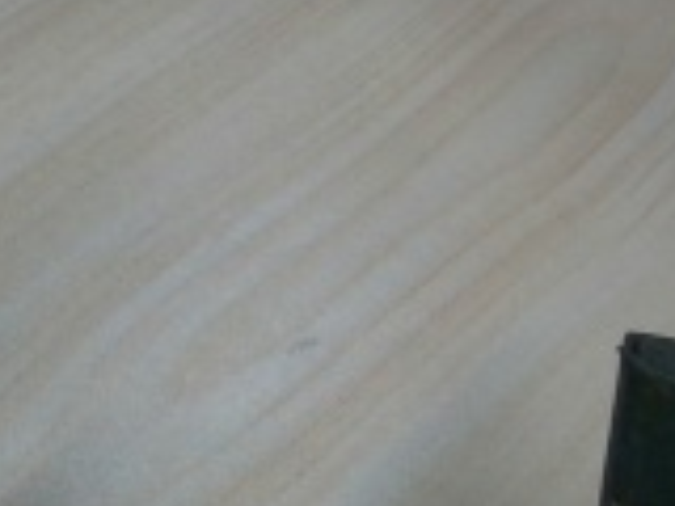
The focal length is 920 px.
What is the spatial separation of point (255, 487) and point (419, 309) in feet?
0.120

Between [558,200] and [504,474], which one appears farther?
[558,200]

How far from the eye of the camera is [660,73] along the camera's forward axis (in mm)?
170

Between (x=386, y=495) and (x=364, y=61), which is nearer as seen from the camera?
(x=386, y=495)

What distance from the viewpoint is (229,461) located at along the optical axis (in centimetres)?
11.8

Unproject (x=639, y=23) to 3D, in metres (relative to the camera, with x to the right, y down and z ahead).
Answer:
(0.053, -0.041, 0.176)

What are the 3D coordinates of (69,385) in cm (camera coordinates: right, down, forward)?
(-3.7, 1.8, 12.1)

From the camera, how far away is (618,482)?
0.316 feet

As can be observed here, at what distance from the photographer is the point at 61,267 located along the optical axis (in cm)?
13.1

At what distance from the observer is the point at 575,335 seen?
0.450 feet

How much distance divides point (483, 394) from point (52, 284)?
63 mm

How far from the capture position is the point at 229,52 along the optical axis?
15.9 centimetres

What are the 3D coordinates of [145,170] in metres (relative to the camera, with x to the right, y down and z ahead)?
(-0.030, -0.013, 0.143)

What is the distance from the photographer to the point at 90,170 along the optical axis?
0.141m

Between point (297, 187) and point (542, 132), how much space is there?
0.043 meters

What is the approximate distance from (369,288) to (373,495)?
0.032 m

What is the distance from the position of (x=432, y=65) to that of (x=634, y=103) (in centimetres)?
3.4

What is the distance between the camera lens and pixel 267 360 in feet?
0.418

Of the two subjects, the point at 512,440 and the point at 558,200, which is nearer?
the point at 512,440

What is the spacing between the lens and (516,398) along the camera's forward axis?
0.426 ft

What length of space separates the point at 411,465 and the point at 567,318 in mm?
34
